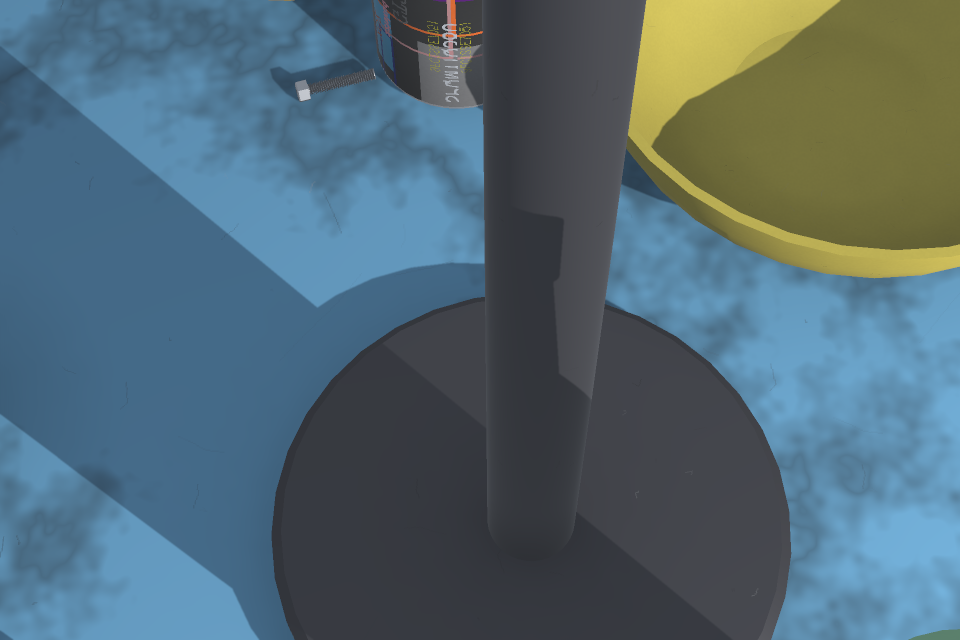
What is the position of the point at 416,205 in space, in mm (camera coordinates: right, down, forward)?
(-20, -36, 497)

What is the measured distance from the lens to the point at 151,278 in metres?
0.486

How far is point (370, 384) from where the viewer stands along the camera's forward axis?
0.454 meters

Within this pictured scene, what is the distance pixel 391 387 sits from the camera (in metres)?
0.454

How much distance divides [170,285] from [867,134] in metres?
0.223

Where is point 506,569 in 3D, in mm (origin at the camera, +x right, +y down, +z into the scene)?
(7, 67, 430)

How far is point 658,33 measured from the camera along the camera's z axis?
1.656 feet

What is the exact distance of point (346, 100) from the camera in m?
0.515

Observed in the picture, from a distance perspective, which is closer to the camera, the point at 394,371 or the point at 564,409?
the point at 564,409

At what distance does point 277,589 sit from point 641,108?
181 millimetres

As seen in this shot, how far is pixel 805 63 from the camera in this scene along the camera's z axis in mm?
515

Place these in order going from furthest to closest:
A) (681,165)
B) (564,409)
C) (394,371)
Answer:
(681,165) > (394,371) > (564,409)

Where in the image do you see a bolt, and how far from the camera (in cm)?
(332,83), 51.3 cm

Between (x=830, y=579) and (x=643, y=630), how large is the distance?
59 mm

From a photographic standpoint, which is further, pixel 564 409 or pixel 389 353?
pixel 389 353

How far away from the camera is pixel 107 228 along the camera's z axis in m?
0.494

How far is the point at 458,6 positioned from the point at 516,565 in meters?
0.161

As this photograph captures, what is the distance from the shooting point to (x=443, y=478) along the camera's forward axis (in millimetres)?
441
